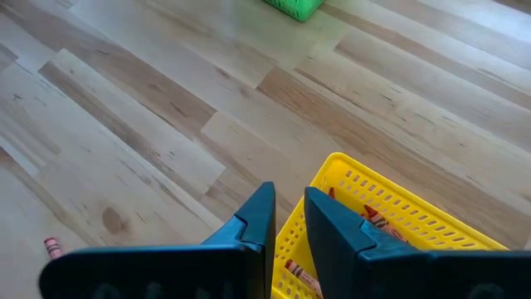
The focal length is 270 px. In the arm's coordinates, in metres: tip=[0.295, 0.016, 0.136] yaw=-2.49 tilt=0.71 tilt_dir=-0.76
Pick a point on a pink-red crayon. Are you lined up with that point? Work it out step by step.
Pink-red crayon: at (52, 245)
Where the gripper would land if lowered vertically: (303, 223)
Offset right in the picture ≈ -0.243 m
Offset up in the picture ≈ -0.021 m
Picture right, in the arm's axes = (cos(yaw), sin(yaw)) = (cos(-2.49), sin(-2.49)) = (-0.795, -0.606)
Picture up, in the arm's axes = (-sin(yaw), cos(yaw)) = (0.606, -0.795)
Move = offset right · picture right + offset up · picture up = -0.243 · (-0.795, -0.606) + (-0.021) · (0.606, -0.795) = (0.180, 0.164) m
New position = tip + move = (0.295, 0.016) + (0.180, 0.164) = (0.475, 0.180) m
Distance to move = √(0.180² + 0.164²) = 0.244 m
Lined up (within 0.02 m)? 0.244 ≥ 0.02, so no
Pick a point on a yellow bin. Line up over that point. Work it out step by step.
Yellow bin: at (430, 228)
Where the gripper would land if lowered vertically: (303, 223)
Offset right in the picture ≈ 0.098 m
Offset up in the picture ≈ -0.007 m
Picture right, in the arm's axes = (cos(yaw), sin(yaw)) = (cos(-2.49), sin(-2.49)) = (-0.795, -0.606)
Picture up, in the arm's axes = (-sin(yaw), cos(yaw)) = (0.606, -0.795)
Move = offset right · picture right + offset up · picture up = 0.098 · (-0.795, -0.606) + (-0.007) · (0.606, -0.795) = (-0.082, -0.054) m
New position = tip + move = (0.295, 0.016) + (-0.082, -0.054) = (0.213, -0.038) m
Distance to move = √((-0.082)² + (-0.054)²) = 0.098 m
Lined up before moving (within 0.02 m)? 0.098 ≥ 0.02, so no
